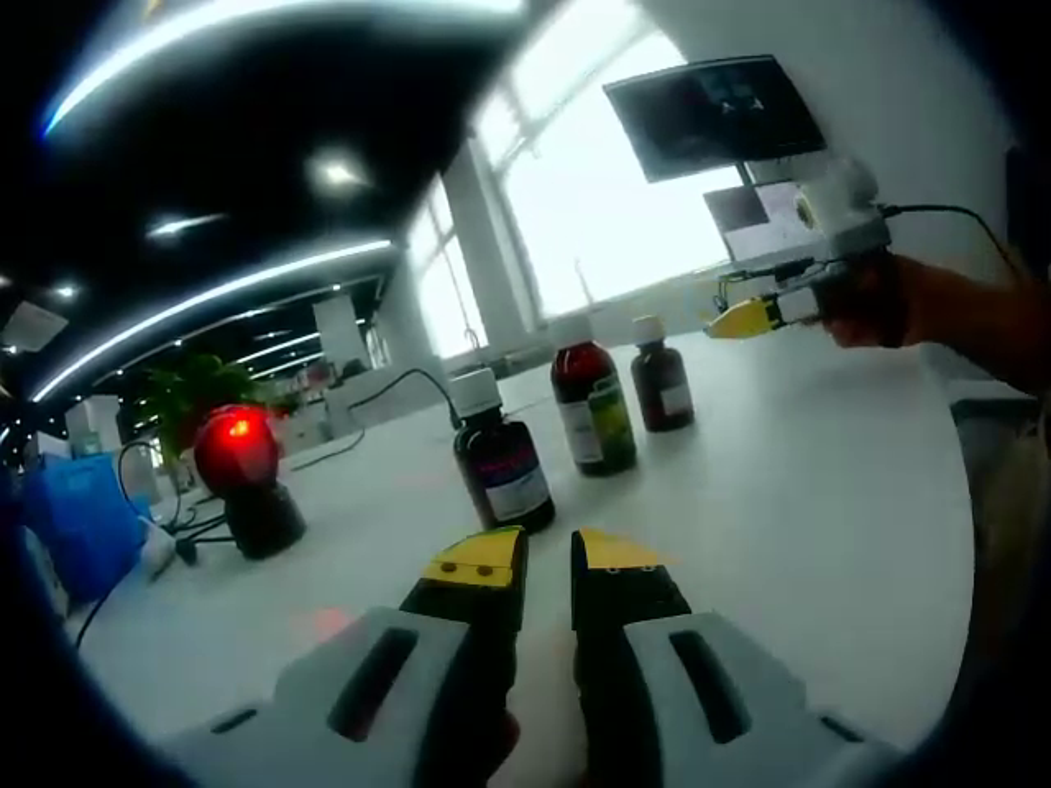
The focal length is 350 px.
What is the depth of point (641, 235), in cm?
166.9
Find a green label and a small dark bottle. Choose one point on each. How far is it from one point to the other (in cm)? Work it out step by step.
Green label: at (614, 424), depth ≈ 24.8 cm
Small dark bottle: at (662, 378), depth ≈ 28.9 cm
Difference across the image ≈ 6.3 cm
Depth difference = 28.9 − 24.8 = 4.1 cm
Distance = √(difference across the image² + depth difference²) = √(6.3² + 4.1²) = 7.5 cm
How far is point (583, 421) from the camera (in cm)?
24.9
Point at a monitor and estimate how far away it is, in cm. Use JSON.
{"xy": [715, 115], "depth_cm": 73.1}
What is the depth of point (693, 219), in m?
1.397
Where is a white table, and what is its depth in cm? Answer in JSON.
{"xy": [789, 509], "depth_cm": 13.9}
